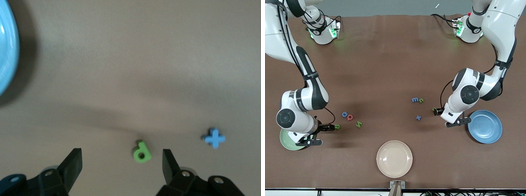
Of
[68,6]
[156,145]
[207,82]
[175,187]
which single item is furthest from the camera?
[156,145]

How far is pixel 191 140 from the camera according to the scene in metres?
0.238

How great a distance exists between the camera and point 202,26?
203mm

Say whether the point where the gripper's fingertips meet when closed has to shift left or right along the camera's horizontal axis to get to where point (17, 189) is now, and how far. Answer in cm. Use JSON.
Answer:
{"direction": "left", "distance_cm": 5.9}

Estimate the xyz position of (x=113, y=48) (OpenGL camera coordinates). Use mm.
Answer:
(-24, 67, -209)

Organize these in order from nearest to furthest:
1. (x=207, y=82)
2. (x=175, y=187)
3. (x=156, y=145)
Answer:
(x=175, y=187) < (x=207, y=82) < (x=156, y=145)

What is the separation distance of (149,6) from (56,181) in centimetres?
20.8

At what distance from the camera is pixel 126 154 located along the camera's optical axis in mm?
242

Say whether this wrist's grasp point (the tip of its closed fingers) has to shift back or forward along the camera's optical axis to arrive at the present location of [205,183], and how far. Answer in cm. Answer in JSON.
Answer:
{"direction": "back", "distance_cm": 6.0}

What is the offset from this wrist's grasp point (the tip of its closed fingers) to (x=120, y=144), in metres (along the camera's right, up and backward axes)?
(-0.006, -0.005, -0.074)

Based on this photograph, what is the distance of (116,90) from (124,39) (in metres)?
0.067

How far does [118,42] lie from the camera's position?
0.680 feet

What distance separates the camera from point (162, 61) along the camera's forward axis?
0.212 m

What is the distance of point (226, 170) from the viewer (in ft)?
0.822

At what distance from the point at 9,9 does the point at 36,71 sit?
2.90 inches

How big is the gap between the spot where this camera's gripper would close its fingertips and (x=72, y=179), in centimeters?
5.1

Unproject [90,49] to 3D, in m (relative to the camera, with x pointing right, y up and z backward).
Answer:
(-0.054, 0.066, -0.209)

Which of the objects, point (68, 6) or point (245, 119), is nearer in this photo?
point (68, 6)

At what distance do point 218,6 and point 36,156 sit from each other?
1.086ft

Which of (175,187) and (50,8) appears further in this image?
(50,8)

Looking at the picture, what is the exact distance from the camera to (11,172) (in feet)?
0.810

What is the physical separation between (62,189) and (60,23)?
0.640ft

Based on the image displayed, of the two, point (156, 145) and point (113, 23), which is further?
point (156, 145)

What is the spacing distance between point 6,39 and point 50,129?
0.130 meters

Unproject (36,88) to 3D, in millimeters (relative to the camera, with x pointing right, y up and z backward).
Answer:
(-134, 15, -219)

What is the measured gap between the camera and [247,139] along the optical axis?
0.784ft

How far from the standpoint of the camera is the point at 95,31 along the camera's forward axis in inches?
8.03
